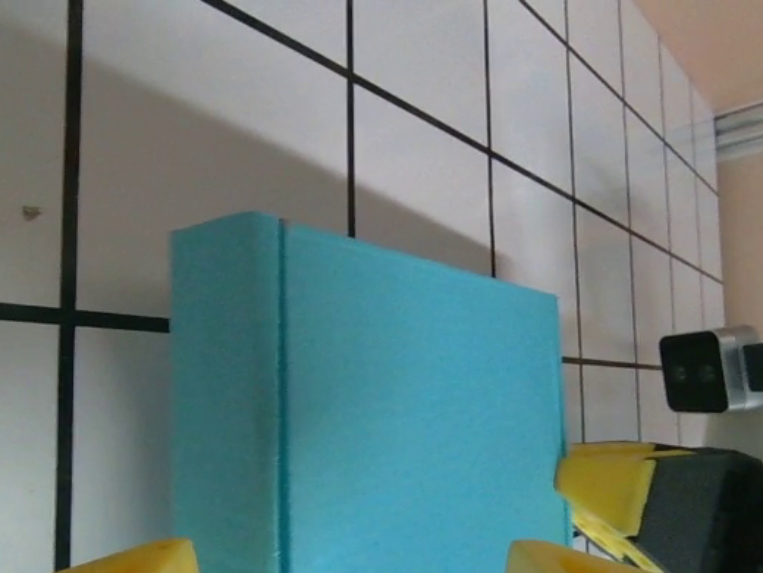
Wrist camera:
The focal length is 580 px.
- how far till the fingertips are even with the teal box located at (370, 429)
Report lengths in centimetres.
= 5.4
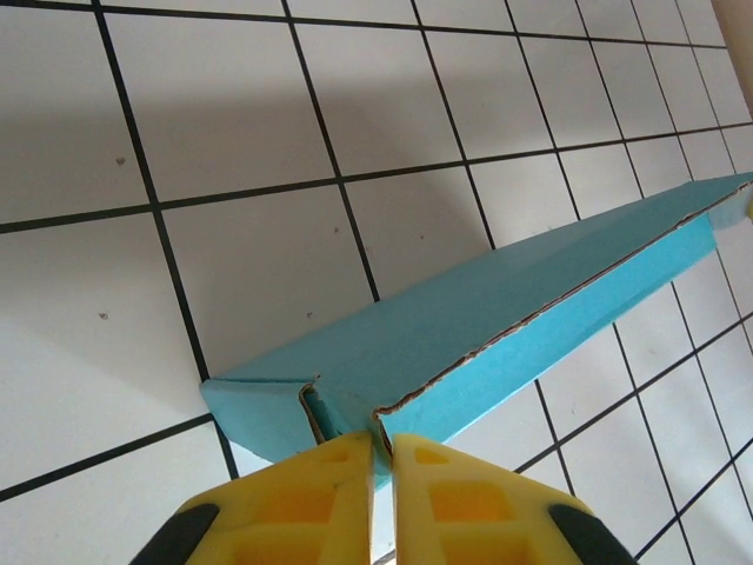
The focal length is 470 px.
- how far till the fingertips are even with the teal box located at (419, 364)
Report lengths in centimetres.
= 1.9
